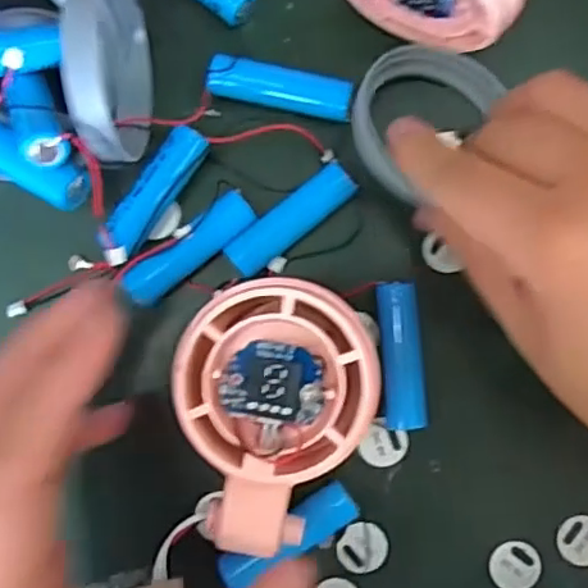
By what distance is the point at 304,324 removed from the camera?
201 millimetres

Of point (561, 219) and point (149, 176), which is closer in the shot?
point (561, 219)

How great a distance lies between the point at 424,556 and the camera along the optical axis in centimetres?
24.8

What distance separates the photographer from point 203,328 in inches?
7.92

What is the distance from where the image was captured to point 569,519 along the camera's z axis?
0.810 feet

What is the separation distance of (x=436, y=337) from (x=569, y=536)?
8.1 centimetres

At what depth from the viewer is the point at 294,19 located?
25.6cm

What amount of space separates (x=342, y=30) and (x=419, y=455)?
15.5cm

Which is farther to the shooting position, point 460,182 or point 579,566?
point 579,566

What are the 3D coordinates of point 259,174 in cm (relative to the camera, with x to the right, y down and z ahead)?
(-1.2, -4.3, 25.7)

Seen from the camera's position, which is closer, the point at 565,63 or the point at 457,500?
the point at 457,500

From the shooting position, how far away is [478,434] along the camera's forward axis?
0.820 feet

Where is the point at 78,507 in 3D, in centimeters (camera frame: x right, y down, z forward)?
(-7.2, 7.2, 24.7)

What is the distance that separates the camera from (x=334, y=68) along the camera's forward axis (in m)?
0.262

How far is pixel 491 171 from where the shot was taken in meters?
0.191

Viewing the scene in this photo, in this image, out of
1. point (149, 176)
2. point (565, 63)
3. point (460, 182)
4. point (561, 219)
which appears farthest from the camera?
point (565, 63)

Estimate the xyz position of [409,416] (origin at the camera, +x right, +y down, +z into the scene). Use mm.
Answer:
(39, 41, 240)

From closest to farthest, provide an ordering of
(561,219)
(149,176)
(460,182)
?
(561,219) < (460,182) < (149,176)

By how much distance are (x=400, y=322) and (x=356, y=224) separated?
0.120 ft

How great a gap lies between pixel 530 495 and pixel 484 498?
0.052ft

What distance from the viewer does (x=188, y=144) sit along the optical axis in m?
0.242

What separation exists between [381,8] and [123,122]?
96mm

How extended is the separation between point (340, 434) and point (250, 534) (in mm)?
45
